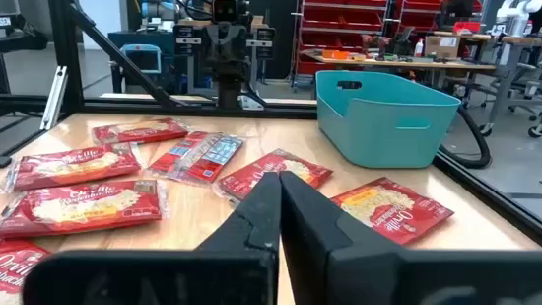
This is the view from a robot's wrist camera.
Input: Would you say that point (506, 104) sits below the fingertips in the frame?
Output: no
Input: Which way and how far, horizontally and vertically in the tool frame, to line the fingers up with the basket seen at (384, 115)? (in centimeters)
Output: right by 20.1 centimeters; down by 9.6 centimeters
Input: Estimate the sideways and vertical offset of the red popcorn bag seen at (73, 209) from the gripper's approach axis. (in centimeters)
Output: left by 21.0 centimeters; down by 16.0 centimeters
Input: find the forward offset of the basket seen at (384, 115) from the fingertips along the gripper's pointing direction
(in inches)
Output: 14.3 inches
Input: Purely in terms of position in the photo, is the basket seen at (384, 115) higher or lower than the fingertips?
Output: higher
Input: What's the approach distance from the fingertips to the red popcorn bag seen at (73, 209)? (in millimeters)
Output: 213 millimeters
